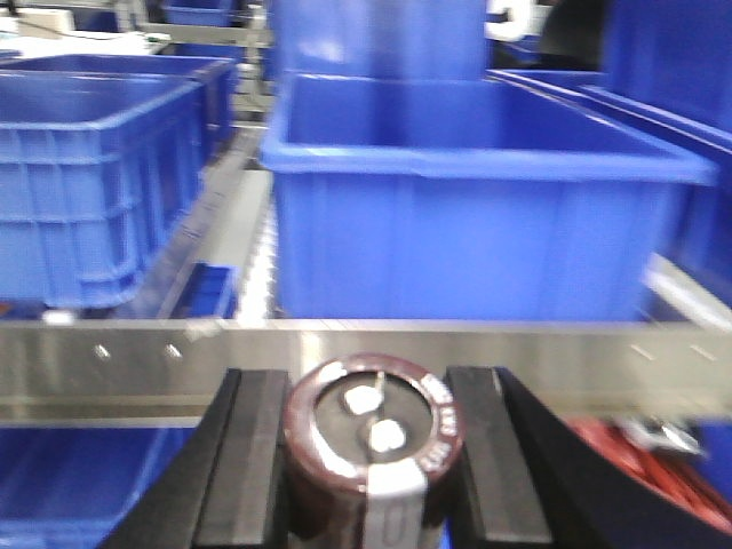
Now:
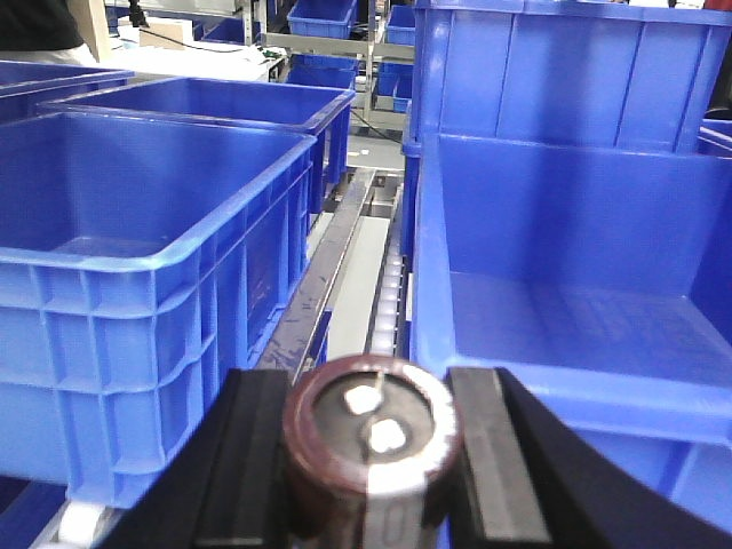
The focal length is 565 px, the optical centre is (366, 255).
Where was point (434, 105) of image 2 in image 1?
[292, 54]
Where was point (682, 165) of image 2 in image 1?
[476, 89]
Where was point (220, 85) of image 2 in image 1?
[109, 58]
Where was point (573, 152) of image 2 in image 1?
[398, 85]
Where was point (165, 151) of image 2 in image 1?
[72, 102]
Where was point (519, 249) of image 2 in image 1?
hidden
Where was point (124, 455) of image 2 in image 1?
[85, 268]
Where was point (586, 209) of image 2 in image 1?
[411, 127]
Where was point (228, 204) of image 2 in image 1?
[137, 107]
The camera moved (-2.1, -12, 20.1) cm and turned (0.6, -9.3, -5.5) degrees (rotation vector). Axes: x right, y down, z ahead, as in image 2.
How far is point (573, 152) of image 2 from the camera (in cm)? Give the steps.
Same point in image 1: (398, 85)
Lens distortion: small
Without the rotation = (398, 85) rotated by (-0.6, 9.3, 5.5) degrees = (508, 96)
Shift in x = 508 - 573 = -65 px
Pixels from centre = 508 - 366 = 142 px
Depth = (focal length * move right - pixels from centre * move ahead) / shift = (565 * (-2.1) - 142 * 20.1) / (-65) = (-1186.5 - 2854.2) / (-65) = -4040.7 / (-65) = 62.2 cm
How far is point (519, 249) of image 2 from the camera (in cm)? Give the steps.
Same point in image 1: hidden, so can't triangulate
Estimated depth: about 66.7 cm
